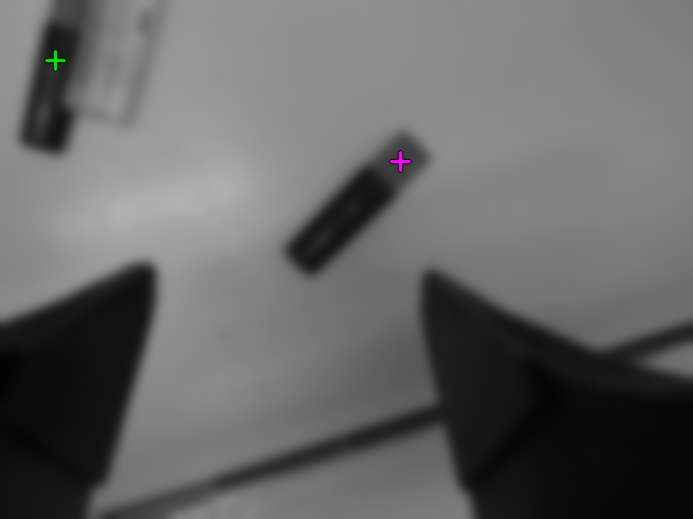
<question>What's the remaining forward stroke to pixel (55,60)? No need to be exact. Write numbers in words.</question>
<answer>Seventeen centimetres</answer>
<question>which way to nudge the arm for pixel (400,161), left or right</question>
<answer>Right</answer>
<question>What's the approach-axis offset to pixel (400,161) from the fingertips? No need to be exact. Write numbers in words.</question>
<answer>Fourteen centimetres</answer>
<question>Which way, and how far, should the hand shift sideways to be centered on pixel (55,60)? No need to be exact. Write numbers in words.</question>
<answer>Fourteen centimetres left</answer>
